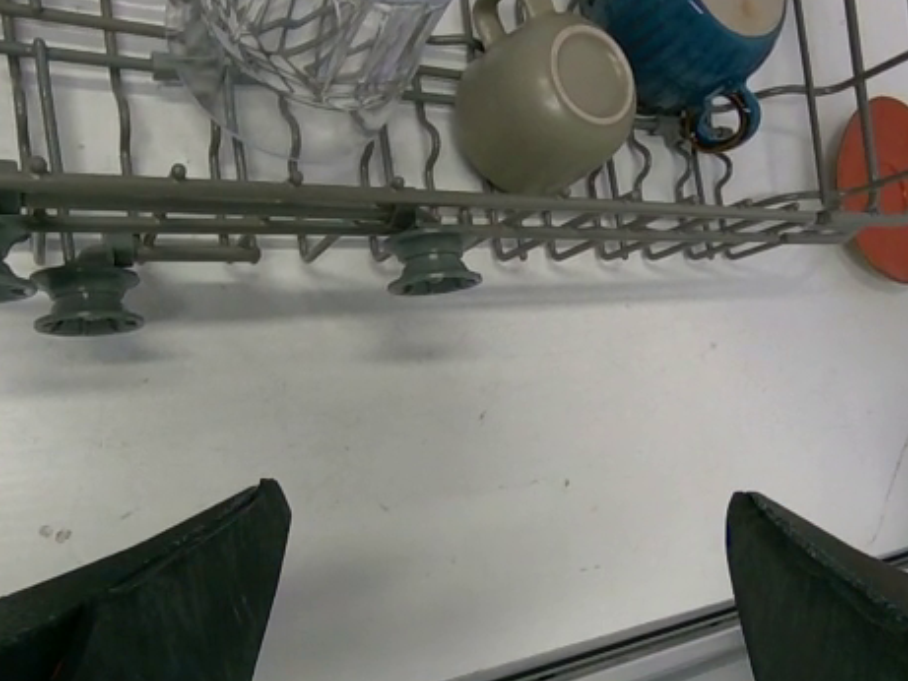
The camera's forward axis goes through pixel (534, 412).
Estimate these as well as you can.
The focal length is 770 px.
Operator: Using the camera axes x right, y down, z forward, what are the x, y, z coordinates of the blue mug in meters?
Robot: (0.066, -0.172, 0.323)
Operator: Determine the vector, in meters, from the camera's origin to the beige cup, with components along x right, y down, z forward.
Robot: (0.004, -0.117, 0.292)
